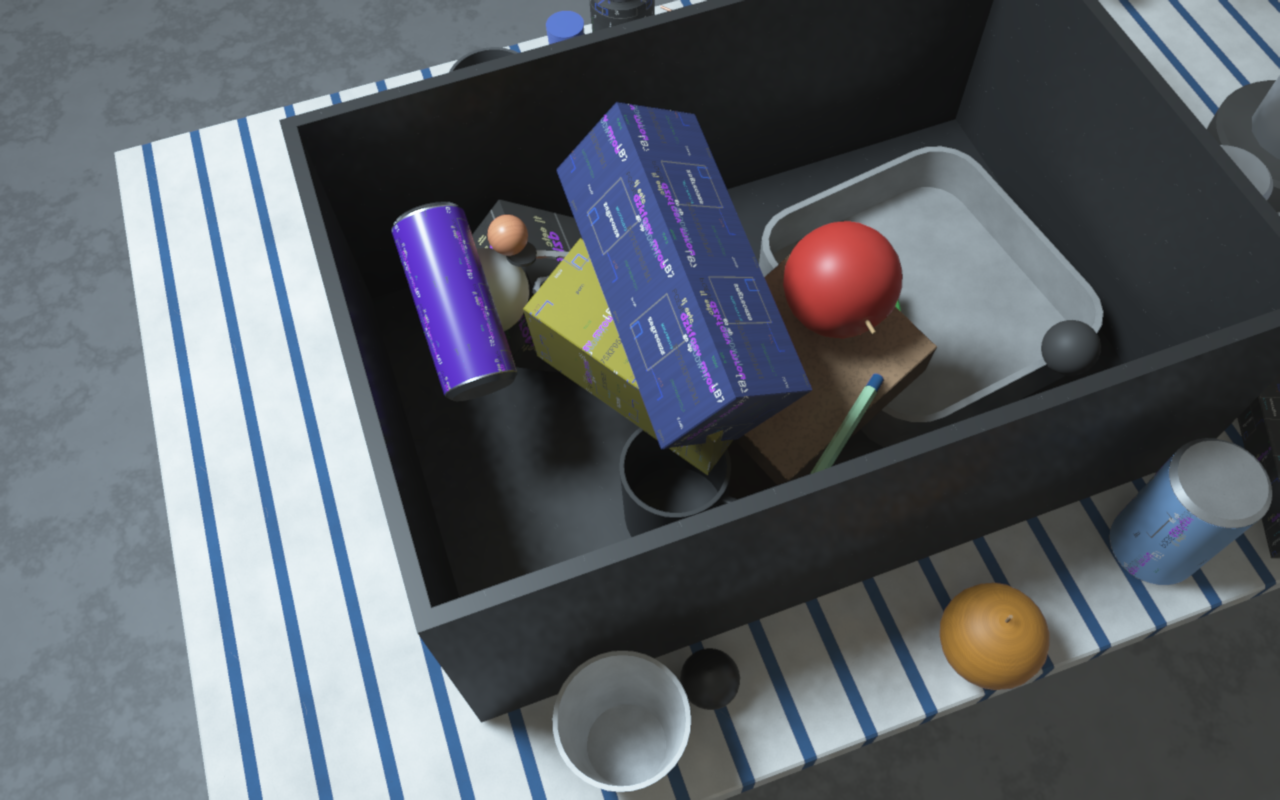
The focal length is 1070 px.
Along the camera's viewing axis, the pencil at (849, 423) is 742 mm out.
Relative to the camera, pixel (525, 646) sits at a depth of 665 mm.
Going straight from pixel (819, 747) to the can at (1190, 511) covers 297 mm.
